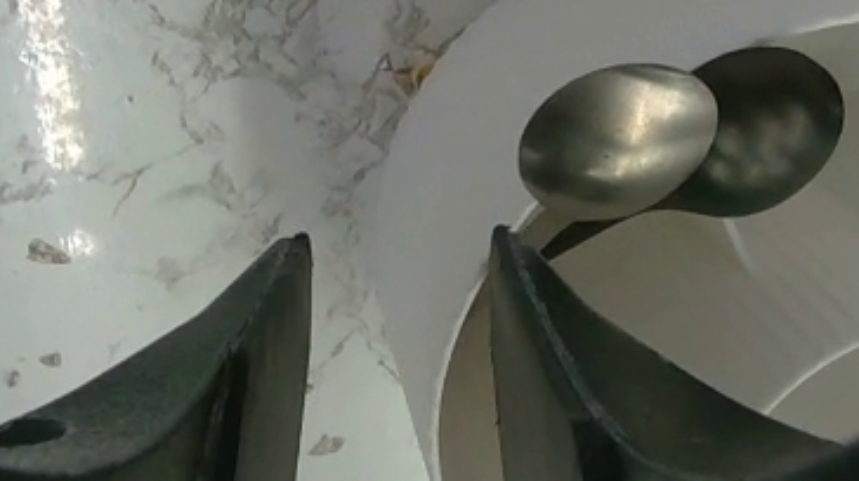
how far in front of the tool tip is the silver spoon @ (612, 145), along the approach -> 11 millimetres or so.
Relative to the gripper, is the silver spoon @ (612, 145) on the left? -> no
